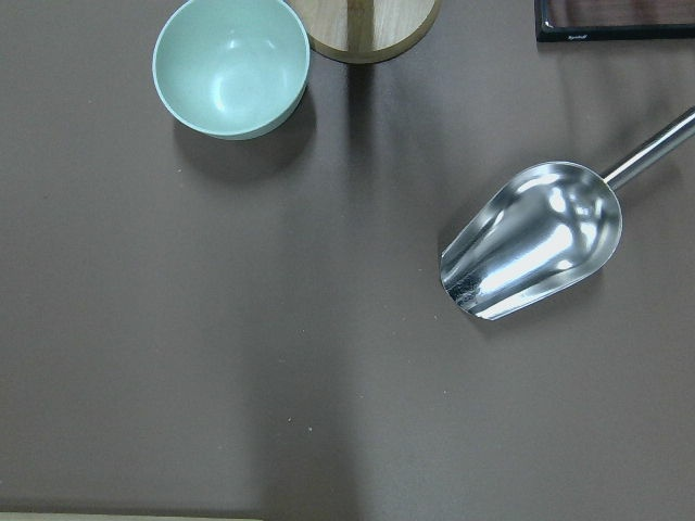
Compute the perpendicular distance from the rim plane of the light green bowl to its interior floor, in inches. 1.7
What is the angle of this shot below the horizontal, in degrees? 81
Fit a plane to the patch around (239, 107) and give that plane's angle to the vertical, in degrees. 87
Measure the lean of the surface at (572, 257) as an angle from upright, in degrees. 79
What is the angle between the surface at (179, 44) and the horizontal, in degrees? 56
